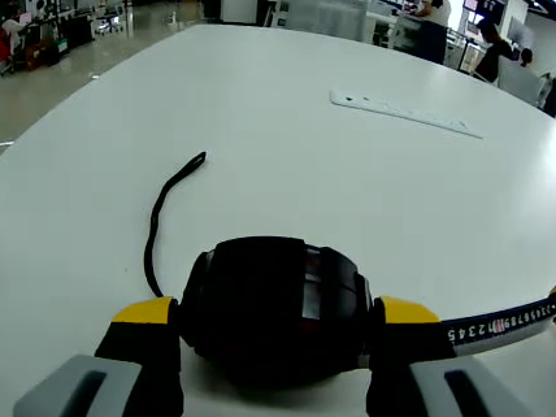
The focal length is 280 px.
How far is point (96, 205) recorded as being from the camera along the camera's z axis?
20.4 centimetres

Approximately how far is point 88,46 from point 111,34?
0.617 metres

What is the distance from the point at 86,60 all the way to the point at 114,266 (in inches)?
154.05

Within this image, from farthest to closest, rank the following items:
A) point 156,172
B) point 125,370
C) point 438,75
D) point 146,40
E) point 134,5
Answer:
point 134,5 → point 146,40 → point 438,75 → point 156,172 → point 125,370

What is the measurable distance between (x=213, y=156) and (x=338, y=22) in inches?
56.03

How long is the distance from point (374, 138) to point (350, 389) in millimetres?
288

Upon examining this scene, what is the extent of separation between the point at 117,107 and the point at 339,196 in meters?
0.321

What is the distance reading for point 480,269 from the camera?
0.640 feet

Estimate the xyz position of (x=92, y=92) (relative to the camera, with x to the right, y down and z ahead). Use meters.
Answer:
(-0.312, -0.180, 0.351)

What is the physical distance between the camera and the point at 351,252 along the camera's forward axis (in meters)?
0.204

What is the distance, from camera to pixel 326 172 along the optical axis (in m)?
0.268

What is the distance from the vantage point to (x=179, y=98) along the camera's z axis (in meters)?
0.350

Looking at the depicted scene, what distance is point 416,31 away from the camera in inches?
89.70

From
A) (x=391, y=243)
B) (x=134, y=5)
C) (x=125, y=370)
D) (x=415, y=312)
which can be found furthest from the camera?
(x=134, y=5)

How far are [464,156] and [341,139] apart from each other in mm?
197

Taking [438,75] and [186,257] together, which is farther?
[438,75]

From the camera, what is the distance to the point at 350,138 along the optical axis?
318 millimetres

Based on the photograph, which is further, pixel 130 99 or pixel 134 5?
pixel 134 5

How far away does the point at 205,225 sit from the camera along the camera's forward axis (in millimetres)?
207

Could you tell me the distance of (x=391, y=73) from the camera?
0.565m

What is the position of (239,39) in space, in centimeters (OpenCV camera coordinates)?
(-10.8, -44.8, 63.3)

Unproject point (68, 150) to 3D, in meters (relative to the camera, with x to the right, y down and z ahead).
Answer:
(-0.248, -0.059, 0.249)

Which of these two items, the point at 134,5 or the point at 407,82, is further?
the point at 134,5
